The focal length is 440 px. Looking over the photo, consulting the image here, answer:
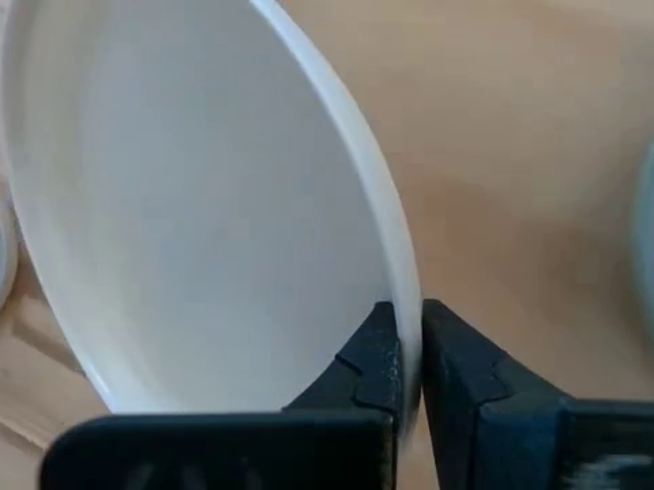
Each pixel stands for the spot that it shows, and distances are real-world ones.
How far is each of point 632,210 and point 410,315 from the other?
13.7cm

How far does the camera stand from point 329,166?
0.373 ft

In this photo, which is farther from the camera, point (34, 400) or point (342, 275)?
point (34, 400)

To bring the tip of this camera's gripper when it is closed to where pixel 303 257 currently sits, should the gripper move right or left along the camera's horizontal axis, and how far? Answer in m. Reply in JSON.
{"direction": "left", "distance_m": 0.027}

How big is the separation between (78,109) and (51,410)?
15.92 inches

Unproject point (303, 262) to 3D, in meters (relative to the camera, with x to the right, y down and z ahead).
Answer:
(-0.006, 0.005, 0.125)

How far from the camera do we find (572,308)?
0.18 m

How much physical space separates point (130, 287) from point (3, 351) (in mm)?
393

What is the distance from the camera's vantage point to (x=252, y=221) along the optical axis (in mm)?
136

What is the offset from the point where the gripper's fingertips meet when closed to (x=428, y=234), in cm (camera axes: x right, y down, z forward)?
(2.5, -2.3, 8.6)

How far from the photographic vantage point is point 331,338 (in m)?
0.12

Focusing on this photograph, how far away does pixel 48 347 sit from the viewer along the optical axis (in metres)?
0.45

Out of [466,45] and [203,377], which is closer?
[203,377]

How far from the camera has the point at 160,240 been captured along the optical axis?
163mm

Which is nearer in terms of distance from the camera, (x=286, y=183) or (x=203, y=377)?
(x=286, y=183)

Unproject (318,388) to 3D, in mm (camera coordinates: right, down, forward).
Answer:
(-1, 21, 64)

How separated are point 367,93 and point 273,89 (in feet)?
0.30

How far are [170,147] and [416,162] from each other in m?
0.10

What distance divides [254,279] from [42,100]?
9.9cm

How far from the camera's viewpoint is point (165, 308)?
0.556 ft

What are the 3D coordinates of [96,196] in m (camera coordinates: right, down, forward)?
(-0.086, -0.018, 0.173)

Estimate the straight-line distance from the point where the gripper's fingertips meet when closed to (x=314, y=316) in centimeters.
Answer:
2.9

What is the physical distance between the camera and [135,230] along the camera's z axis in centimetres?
16.8

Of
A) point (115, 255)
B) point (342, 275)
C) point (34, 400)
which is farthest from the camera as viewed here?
point (34, 400)

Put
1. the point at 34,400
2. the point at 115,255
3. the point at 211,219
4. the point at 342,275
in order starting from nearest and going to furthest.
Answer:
1. the point at 342,275
2. the point at 211,219
3. the point at 115,255
4. the point at 34,400

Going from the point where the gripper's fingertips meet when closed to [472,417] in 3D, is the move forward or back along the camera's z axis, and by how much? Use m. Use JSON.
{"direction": "back", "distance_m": 0.045}

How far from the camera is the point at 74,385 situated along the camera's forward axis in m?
0.45
